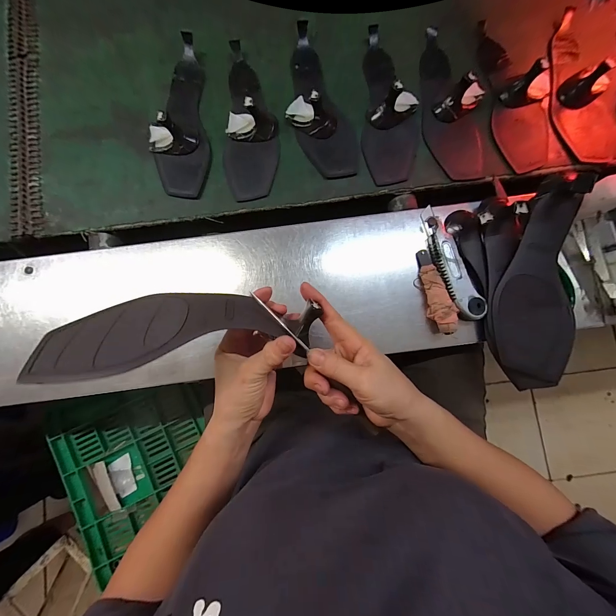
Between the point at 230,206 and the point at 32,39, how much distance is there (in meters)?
0.43

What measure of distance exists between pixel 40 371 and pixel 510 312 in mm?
485

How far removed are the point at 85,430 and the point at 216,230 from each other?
20.90 inches

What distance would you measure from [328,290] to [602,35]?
24.52 inches

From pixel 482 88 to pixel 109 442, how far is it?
0.94 meters

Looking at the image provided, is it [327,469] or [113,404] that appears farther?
[113,404]

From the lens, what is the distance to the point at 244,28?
45.2 cm

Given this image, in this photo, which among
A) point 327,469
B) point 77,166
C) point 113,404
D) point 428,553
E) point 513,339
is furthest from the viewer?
point 113,404

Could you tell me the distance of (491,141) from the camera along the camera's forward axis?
424 millimetres

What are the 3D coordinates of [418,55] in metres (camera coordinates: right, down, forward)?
(0.179, -0.406, 0.449)

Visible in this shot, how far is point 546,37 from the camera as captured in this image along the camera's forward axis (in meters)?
0.44

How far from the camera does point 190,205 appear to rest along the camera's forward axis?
0.42m

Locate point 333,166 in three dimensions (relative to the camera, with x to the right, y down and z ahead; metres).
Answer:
(0.039, -0.215, 0.424)

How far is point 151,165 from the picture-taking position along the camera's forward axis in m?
0.42

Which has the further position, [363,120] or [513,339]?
[363,120]

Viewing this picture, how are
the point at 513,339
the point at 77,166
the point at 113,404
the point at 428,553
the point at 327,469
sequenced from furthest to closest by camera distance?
the point at 113,404 → the point at 77,166 → the point at 513,339 → the point at 327,469 → the point at 428,553

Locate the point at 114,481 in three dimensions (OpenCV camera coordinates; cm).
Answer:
(-39.7, 35.6, 57.1)

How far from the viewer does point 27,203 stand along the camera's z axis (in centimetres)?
41.3

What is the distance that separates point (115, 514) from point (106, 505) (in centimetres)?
3.0

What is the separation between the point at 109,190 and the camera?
41.9 centimetres

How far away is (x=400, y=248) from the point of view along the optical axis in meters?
0.39

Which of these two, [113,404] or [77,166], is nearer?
[77,166]

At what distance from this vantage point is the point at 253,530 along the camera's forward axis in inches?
7.76
